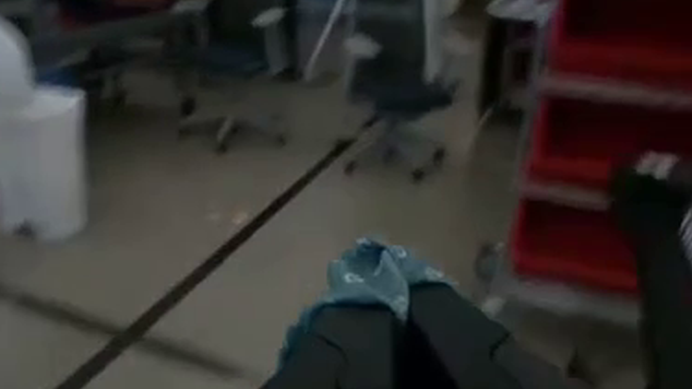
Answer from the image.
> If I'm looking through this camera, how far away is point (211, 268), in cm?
261.2 centimetres
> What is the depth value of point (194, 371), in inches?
80.3 inches
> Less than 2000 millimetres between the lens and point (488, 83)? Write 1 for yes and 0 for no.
0
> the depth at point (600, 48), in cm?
176.9 centimetres
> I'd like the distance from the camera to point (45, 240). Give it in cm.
269.3 centimetres
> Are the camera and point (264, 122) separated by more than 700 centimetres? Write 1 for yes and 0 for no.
0
